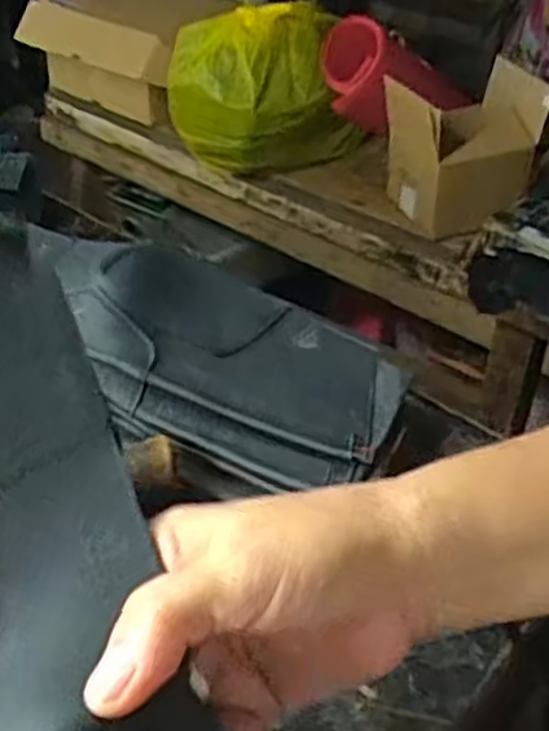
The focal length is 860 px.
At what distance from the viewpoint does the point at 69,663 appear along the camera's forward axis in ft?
0.806

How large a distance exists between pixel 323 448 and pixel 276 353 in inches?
2.60

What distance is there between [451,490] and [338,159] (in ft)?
3.217

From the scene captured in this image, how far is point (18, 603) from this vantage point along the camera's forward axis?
25.5 centimetres

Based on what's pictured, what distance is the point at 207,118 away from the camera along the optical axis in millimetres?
1135

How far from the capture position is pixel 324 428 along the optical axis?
42.3 centimetres

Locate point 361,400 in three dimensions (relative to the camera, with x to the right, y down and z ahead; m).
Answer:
(0.044, 0.018, 0.437)

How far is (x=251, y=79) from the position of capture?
1102 millimetres

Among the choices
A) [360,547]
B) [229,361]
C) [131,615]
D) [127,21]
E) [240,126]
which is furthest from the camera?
[127,21]

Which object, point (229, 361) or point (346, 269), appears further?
point (346, 269)

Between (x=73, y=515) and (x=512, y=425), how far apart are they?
681 mm

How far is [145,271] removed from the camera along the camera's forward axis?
459 mm

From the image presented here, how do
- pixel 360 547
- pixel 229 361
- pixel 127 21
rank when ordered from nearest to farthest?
1. pixel 360 547
2. pixel 229 361
3. pixel 127 21

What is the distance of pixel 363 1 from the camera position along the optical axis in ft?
8.513

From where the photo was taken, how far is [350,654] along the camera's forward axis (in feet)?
0.894

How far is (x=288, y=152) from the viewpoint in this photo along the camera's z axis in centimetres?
117.8

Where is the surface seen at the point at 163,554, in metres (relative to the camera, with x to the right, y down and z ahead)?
(-0.034, 0.059, 0.267)

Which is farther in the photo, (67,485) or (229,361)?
(229,361)

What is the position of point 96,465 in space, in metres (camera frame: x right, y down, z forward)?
(-0.057, 0.032, 0.274)

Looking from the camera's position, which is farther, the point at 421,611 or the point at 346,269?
the point at 346,269

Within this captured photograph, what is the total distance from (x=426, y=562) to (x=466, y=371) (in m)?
0.965

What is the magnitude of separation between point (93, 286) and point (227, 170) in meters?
0.825

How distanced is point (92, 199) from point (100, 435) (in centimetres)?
136.1
